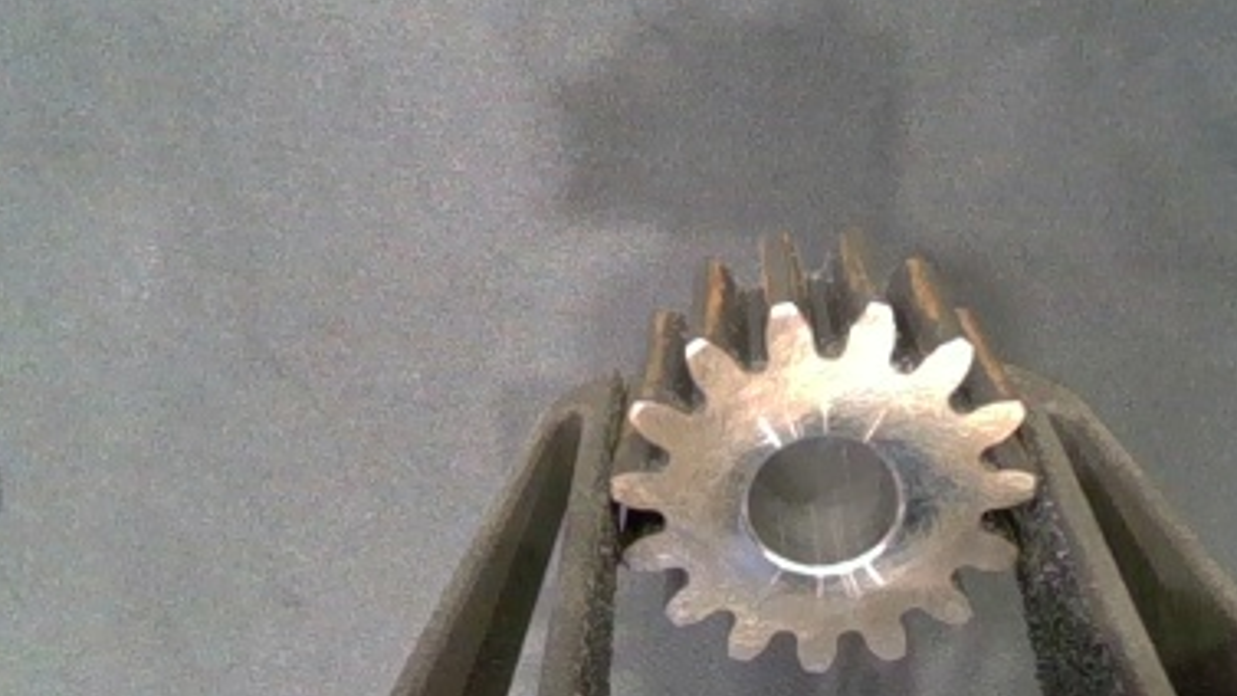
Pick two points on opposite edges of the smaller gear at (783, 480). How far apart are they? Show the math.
True size ≈ 3.8 cm
Edge pixels: (653, 570), (972, 351)
Size in the image = √((972 − 653)² + (570 − 351)²) = 387 px
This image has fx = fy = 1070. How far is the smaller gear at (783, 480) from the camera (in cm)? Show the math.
Distance = focal length × true size / size in the image = 1070 × 3.8 / 387 = 10.5 cm
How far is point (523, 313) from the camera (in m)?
0.198
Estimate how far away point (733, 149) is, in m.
0.188
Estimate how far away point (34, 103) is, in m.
0.186
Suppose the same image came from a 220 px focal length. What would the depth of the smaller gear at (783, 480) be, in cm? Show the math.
Distance = focal length × true size / size in the image = 220 × 3.8 / 387 = 2.2 cm
